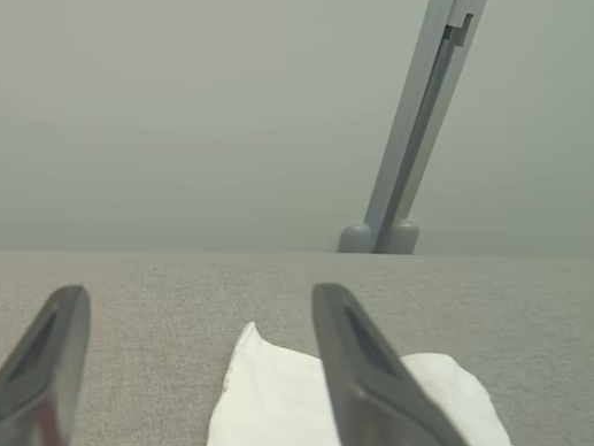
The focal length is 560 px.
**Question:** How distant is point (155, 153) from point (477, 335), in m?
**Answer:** 0.406 m

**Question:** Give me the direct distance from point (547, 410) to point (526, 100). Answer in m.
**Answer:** 0.516 m

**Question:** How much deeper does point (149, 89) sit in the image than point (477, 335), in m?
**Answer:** 0.233 m

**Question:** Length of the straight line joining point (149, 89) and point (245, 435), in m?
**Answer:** 0.437 m

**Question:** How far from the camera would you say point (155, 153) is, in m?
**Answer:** 0.624 m

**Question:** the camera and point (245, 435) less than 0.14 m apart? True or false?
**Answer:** false

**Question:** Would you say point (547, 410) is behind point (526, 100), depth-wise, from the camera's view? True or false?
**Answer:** false

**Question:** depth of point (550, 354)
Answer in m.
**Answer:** 0.350 m

